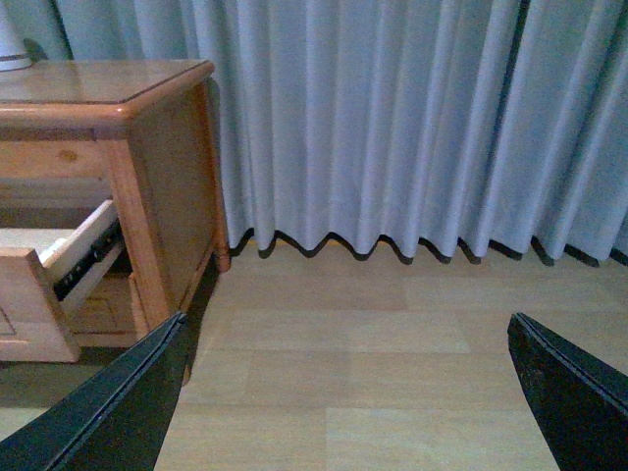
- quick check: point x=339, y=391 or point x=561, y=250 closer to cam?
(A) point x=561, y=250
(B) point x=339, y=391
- (B) point x=339, y=391
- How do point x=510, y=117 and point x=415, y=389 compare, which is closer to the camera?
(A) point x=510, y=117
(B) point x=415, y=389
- (B) point x=415, y=389
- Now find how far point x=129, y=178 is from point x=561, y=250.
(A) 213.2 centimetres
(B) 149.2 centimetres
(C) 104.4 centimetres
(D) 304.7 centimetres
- (C) 104.4 centimetres
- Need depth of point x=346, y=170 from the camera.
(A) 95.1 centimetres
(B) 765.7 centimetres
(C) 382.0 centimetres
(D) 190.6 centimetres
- (A) 95.1 centimetres
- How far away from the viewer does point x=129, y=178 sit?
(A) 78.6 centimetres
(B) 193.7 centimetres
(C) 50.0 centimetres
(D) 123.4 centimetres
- (C) 50.0 centimetres
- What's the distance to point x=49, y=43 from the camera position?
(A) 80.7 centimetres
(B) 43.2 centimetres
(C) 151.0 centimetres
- (A) 80.7 centimetres
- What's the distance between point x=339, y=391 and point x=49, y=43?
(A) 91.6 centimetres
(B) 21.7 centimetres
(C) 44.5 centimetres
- (A) 91.6 centimetres
